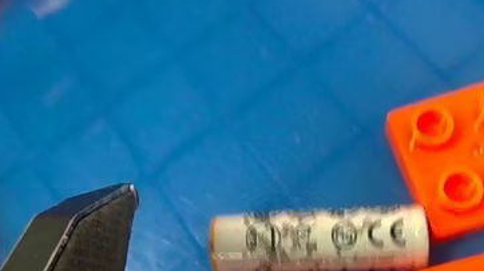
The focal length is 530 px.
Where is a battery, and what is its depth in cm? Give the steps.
Location: (364, 239)
Endpoints: (209, 246), (428, 236)
Size in the image = sqrt((428 - 209)^2 + (246 - 236)^2) = 219 px
Actual size: about 4.8 cm
Distance = focal length * actual size / size in the image = 530 * 4.8 / 219 = 11.6 cm
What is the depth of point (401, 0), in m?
0.15
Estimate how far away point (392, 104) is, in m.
0.14
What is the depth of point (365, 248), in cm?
11.4
